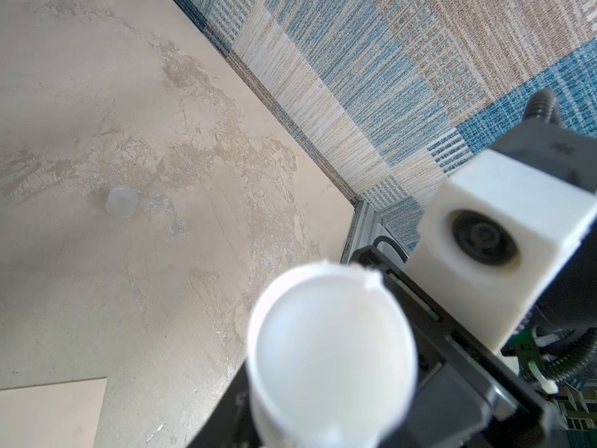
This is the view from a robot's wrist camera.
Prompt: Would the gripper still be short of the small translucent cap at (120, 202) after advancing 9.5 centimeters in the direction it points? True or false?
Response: true

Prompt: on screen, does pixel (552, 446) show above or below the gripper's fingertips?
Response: below

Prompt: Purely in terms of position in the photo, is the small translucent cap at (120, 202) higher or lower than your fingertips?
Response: higher

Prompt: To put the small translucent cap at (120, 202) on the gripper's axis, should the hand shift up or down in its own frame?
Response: down

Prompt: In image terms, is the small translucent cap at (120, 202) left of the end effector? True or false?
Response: true

